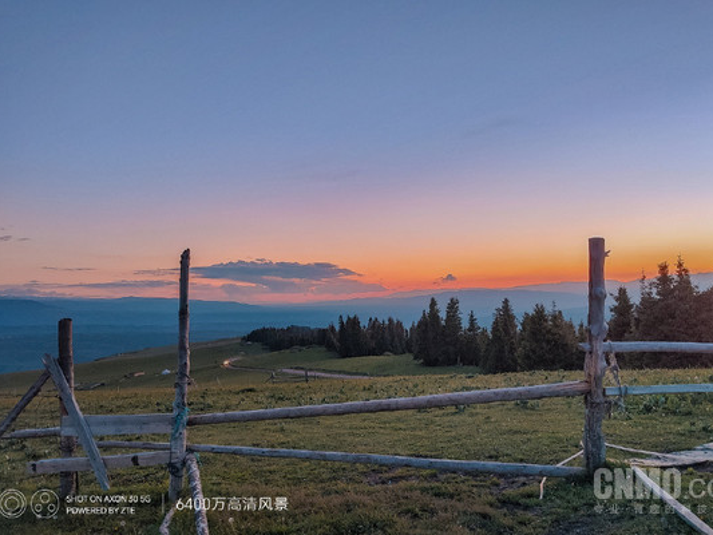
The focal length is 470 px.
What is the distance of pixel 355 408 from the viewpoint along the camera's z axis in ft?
20.8

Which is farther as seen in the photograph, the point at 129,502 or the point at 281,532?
the point at 129,502

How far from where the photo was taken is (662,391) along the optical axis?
6791 mm

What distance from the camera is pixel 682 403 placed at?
10689 mm

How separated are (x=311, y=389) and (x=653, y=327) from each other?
35600 mm

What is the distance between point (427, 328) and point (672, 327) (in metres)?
31.2

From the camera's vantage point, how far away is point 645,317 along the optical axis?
139 feet

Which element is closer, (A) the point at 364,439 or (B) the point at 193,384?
(B) the point at 193,384

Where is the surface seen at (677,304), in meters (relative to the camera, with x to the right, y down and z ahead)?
(29.09, 3.38, 41.08)

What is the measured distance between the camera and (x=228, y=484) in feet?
24.5

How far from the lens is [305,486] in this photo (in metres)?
7.09

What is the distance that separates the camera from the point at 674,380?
13.4m

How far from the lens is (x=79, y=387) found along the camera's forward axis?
59100 millimetres

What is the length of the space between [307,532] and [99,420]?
337 cm

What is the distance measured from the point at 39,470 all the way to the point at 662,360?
44.6 meters

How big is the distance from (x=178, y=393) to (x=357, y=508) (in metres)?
2.95

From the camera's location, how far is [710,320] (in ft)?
130

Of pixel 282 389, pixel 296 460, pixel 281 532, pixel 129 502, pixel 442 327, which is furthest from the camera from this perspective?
pixel 442 327

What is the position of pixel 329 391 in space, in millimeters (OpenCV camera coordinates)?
(-1210, 5714, 21443)

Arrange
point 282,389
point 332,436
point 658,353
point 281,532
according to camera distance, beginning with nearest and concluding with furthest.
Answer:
point 281,532 → point 332,436 → point 282,389 → point 658,353

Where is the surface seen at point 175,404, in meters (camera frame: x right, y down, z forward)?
(-2.50, 1.91, 6.56)

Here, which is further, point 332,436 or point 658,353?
point 658,353

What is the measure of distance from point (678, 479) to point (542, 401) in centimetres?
763
